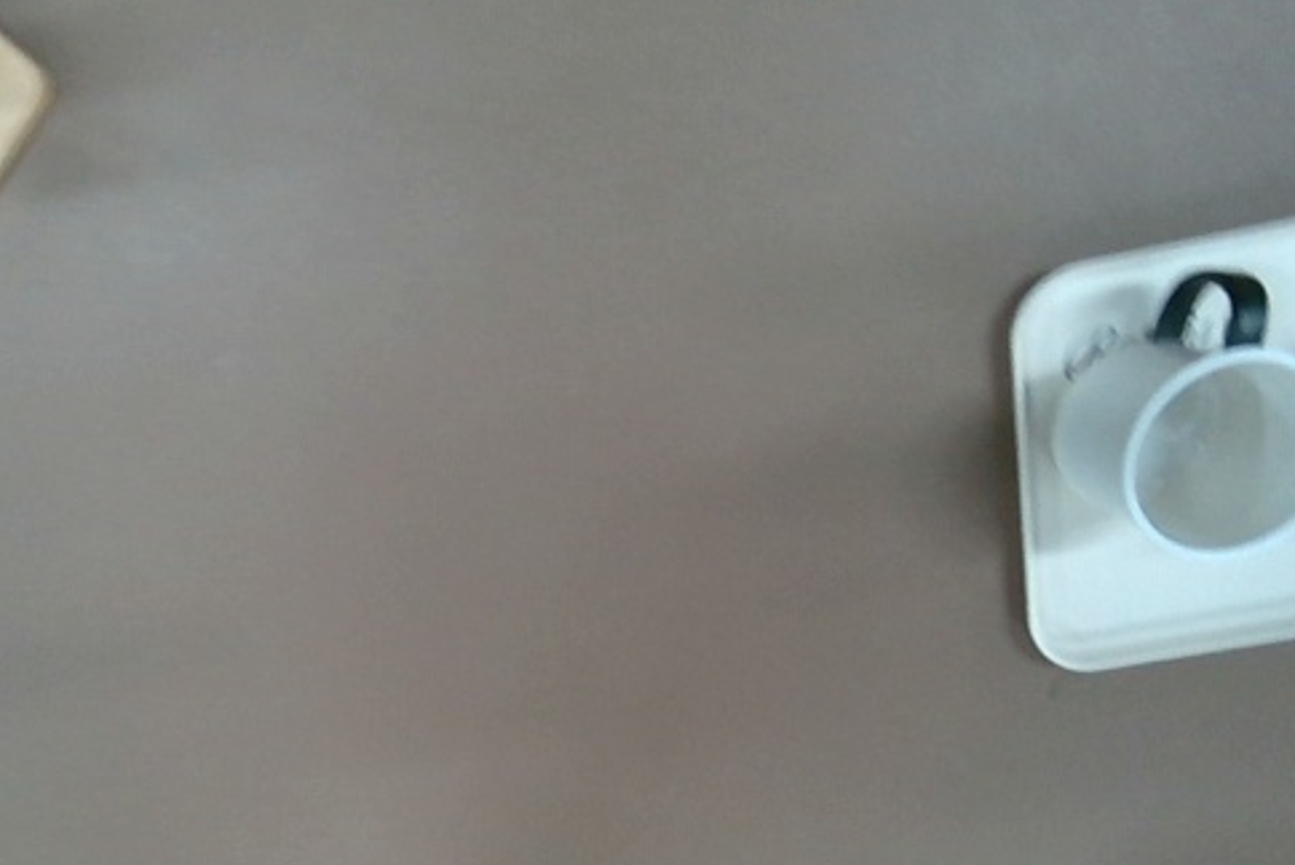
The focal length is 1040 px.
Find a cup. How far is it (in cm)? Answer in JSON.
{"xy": [1216, 448], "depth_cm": 53.8}
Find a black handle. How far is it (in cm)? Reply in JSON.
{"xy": [1245, 328], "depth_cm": 46.5}
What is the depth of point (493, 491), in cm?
56.8
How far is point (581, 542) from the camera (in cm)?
57.4
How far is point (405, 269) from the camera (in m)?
0.533
